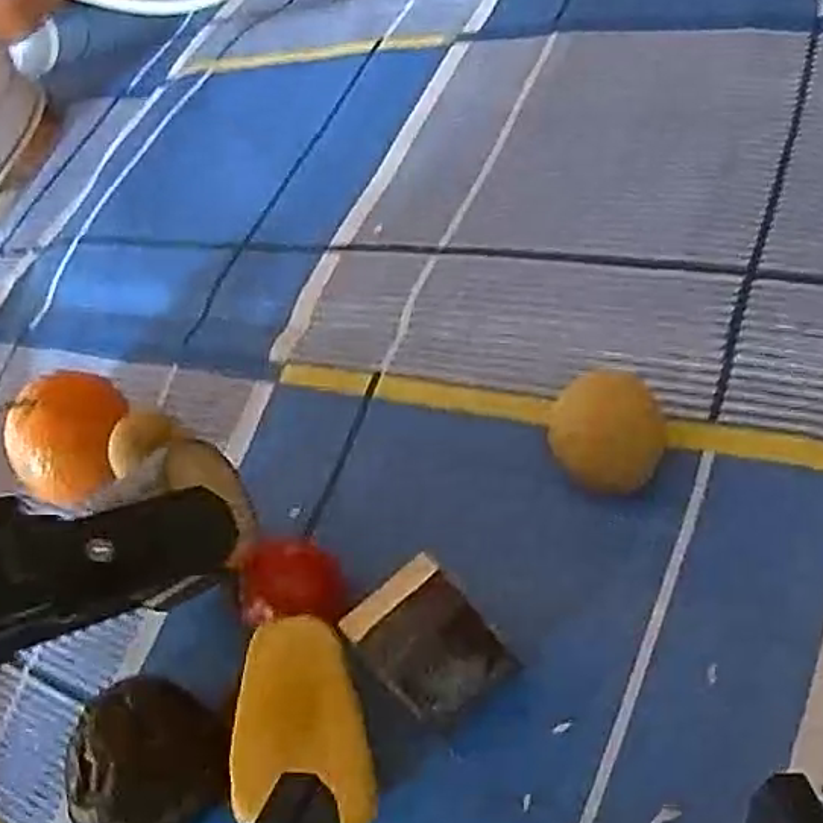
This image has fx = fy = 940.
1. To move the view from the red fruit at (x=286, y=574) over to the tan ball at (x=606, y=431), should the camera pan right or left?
right
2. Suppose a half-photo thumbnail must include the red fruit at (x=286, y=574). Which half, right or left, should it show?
left
